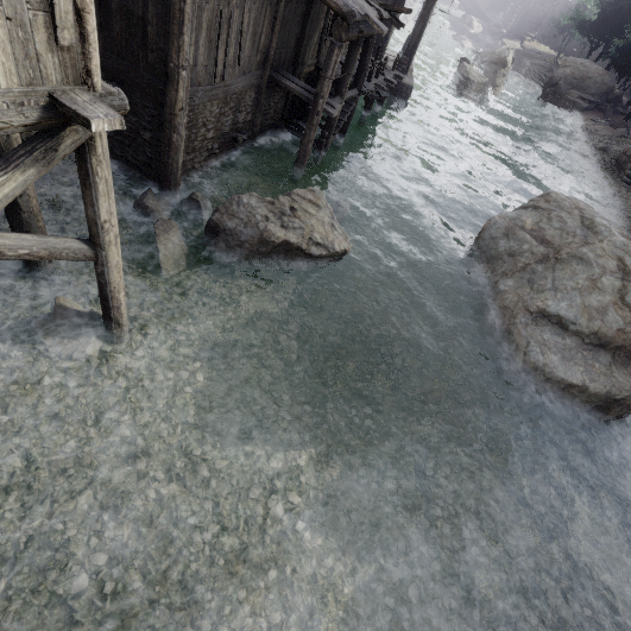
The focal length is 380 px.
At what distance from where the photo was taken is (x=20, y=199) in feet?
21.7

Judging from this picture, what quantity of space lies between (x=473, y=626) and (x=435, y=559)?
1.08m

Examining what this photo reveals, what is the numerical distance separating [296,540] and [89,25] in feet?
25.1

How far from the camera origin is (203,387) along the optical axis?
25.0 ft

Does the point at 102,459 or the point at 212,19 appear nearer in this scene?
the point at 102,459

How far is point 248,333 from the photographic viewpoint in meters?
9.06

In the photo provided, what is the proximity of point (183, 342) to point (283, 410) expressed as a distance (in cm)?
264

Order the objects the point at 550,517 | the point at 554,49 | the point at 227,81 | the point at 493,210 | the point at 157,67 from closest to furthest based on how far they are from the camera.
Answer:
1. the point at 550,517
2. the point at 157,67
3. the point at 227,81
4. the point at 493,210
5. the point at 554,49

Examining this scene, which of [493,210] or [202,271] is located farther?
[493,210]

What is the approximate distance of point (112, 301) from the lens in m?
6.77

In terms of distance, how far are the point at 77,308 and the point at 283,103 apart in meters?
12.4

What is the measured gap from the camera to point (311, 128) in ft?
44.9

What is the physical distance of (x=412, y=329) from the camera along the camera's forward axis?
37.4 feet

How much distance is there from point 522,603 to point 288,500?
182 inches

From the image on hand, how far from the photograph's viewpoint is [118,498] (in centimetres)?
572

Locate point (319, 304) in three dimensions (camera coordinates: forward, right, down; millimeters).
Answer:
(10669, 66, -266)

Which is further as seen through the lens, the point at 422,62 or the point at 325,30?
the point at 422,62

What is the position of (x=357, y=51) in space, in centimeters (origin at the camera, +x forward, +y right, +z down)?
(1412, 141, -925)

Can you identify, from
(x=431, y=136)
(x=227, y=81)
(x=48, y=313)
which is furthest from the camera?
(x=431, y=136)

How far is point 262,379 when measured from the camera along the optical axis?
8.30 meters

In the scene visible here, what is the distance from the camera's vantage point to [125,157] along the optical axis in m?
10.6

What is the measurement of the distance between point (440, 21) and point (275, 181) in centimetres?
6826

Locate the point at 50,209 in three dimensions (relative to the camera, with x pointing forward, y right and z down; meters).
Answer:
(8.96, -6.41, -2.53)
